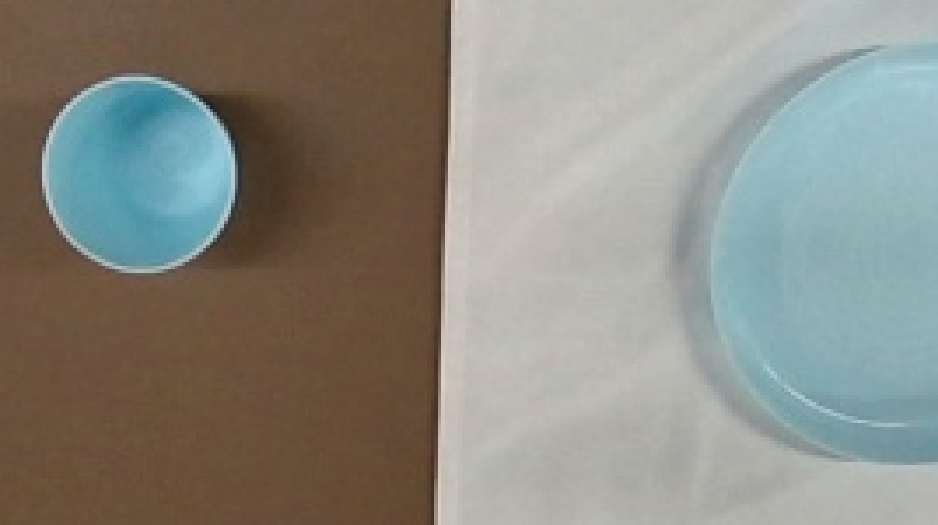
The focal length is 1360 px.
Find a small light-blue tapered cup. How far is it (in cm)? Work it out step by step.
Location: (138, 176)
Edge pixels: (138, 75), (138, 274)
Size in pixels = 274 - 75 = 199 px
Real size ~ 8.4 cm
Distance from the camera = focal length * real size / size in pixels = 1360 * 8.4 / 199 = 57.4 cm
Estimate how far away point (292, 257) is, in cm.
61.4
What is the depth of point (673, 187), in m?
0.597
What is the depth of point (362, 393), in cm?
62.5
